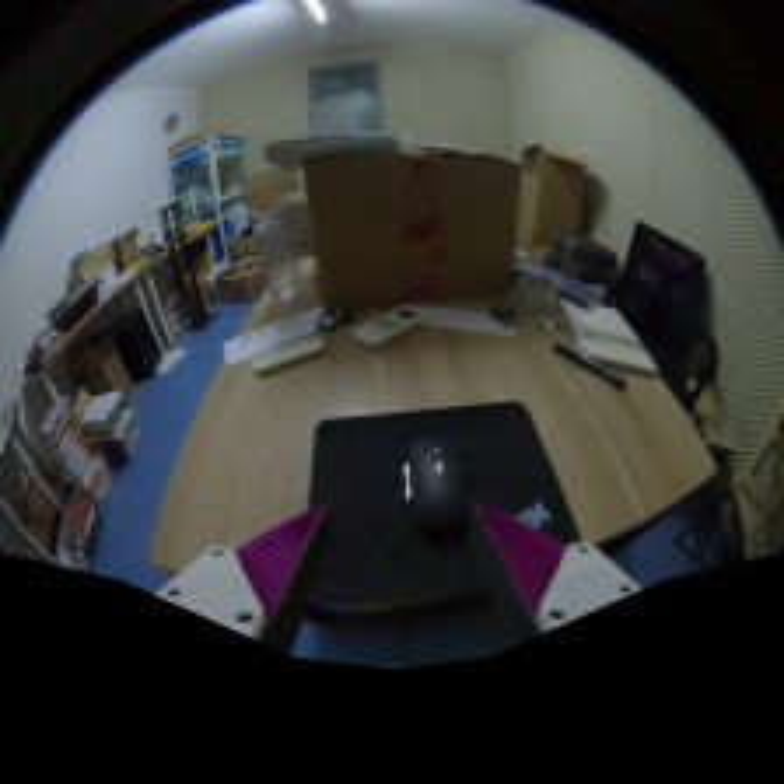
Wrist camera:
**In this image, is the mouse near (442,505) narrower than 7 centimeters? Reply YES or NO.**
YES.

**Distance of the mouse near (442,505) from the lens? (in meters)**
0.239 meters.

